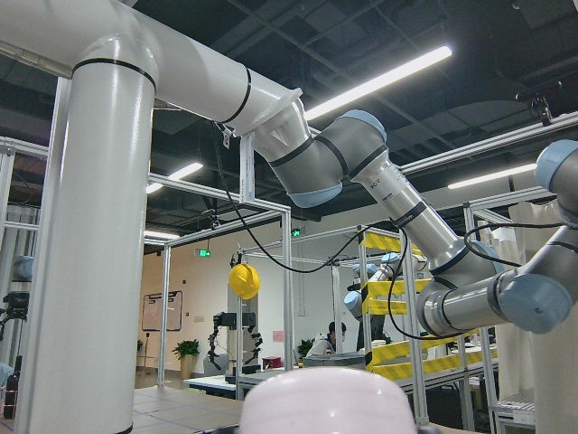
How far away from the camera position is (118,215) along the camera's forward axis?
1.887 ft

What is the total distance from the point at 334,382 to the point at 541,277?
2.013 feet

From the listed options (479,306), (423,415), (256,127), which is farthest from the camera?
(423,415)

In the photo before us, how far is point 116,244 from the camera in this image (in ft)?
1.858

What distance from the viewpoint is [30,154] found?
127.8cm

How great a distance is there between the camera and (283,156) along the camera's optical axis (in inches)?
34.72

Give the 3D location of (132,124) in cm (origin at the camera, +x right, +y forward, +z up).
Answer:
(-23.1, 61.1, 13.3)

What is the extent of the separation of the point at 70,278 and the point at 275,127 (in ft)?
1.536

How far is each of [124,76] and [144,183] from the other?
0.521ft

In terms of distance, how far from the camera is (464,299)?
781mm

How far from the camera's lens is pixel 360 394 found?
0.465 feet

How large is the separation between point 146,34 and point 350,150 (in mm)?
475

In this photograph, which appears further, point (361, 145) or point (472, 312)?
point (361, 145)

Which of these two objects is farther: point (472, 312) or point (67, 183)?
point (472, 312)

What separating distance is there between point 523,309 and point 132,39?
0.721m

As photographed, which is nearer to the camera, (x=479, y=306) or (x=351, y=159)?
(x=479, y=306)

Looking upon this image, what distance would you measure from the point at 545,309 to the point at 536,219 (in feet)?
4.554

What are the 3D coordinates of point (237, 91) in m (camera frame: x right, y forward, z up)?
(-0.096, 0.771, 0.229)

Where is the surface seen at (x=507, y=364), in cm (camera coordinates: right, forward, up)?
(108.6, 208.7, -74.7)

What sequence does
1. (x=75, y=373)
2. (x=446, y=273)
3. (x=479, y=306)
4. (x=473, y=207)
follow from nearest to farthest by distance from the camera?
(x=75, y=373) → (x=479, y=306) → (x=446, y=273) → (x=473, y=207)

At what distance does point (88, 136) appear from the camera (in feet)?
1.906

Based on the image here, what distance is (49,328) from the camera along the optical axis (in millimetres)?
535

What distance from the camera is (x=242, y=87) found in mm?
777
